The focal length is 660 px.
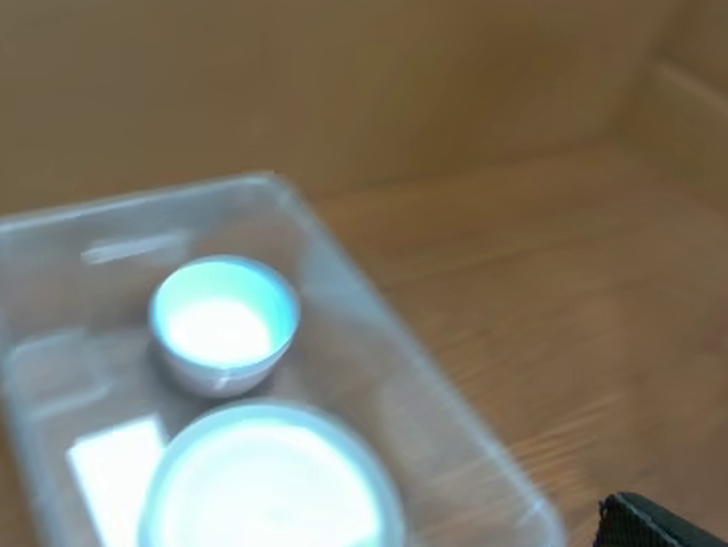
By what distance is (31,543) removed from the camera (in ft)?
1.416

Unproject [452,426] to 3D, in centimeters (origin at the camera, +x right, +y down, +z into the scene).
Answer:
(5.9, 10.5, 45.9)

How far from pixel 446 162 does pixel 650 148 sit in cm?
37.0

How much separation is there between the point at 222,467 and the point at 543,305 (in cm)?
42.6

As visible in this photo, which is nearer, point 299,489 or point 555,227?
point 299,489

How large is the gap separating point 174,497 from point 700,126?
2.976ft

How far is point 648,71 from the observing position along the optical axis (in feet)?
3.427

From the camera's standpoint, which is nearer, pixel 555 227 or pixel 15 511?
pixel 15 511

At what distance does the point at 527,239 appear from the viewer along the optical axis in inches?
33.60

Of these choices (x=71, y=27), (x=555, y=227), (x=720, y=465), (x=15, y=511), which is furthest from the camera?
(x=555, y=227)

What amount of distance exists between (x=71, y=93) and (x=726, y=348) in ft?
2.437

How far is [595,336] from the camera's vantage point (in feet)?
2.467

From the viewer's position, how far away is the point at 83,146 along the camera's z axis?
57.5cm

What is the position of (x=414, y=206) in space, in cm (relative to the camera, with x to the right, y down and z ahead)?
(6.0, -8.4, 84.6)

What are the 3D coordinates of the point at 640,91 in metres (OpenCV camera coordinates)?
(0.419, -0.279, 1.069)

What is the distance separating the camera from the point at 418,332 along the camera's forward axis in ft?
2.254

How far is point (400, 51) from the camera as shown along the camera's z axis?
2.380 feet

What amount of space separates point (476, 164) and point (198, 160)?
1.447 feet

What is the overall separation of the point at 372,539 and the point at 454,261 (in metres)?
0.380

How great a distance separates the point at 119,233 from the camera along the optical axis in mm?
521

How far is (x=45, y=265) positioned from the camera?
0.497m

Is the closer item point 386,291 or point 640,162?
point 386,291

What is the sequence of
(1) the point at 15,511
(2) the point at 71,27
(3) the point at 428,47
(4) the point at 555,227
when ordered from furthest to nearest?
(4) the point at 555,227, (3) the point at 428,47, (2) the point at 71,27, (1) the point at 15,511
